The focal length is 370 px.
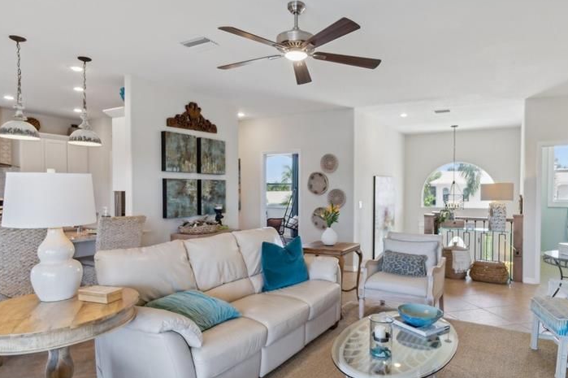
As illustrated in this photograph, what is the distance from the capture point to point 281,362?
2.74 m

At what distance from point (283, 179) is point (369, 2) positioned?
489 centimetres

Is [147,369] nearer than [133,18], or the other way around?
[147,369]

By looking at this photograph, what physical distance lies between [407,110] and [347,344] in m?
5.03

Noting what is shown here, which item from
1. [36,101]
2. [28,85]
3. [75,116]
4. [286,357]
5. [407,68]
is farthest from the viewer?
[75,116]

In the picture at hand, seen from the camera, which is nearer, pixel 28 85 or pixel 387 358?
pixel 387 358

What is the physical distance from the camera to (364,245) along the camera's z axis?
6.57 m

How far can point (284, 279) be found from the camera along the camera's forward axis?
3.40 m

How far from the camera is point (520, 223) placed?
5213mm

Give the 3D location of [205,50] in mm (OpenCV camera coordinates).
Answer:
(-748, -1337, 3744)

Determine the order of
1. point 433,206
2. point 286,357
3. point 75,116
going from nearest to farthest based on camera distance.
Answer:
1. point 286,357
2. point 75,116
3. point 433,206

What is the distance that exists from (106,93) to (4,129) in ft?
6.04

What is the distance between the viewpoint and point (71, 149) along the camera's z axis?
715 centimetres

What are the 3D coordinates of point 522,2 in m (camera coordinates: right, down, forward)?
(1.72, -1.33, 2.63)

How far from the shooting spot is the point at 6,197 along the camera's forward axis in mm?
1973

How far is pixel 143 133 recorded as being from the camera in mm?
4766

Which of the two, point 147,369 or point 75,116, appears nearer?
point 147,369

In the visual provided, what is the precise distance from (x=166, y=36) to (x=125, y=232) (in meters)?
1.88

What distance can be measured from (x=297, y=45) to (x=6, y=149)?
608cm

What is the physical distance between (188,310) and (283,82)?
3.27 metres

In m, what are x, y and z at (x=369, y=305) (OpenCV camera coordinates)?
(1.02, 1.39, 4.27)

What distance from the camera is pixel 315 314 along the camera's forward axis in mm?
3091

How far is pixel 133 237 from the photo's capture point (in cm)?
385
